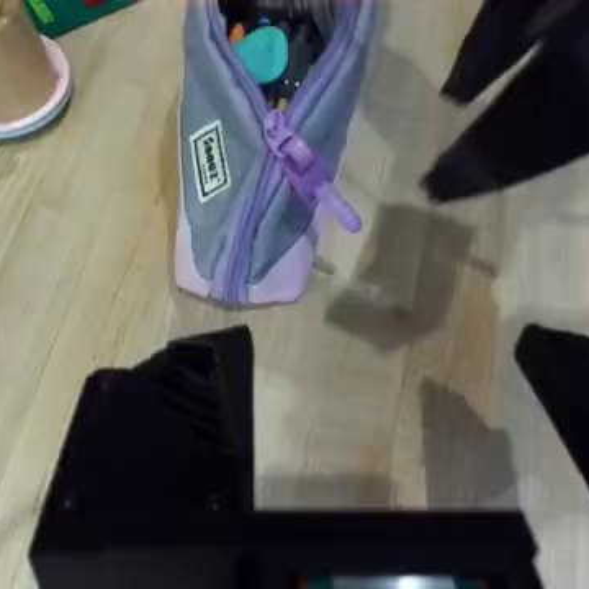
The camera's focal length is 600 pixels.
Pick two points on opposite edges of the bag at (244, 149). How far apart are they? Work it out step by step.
Physical size ≈ 8.5 cm
Endpoints: (180, 145), (340, 155)
Apparent size = sqrt((340 - 180)^2 + (155 - 145)^2) = 160 px
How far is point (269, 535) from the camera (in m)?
0.111
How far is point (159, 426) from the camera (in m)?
0.156
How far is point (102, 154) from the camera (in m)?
0.363
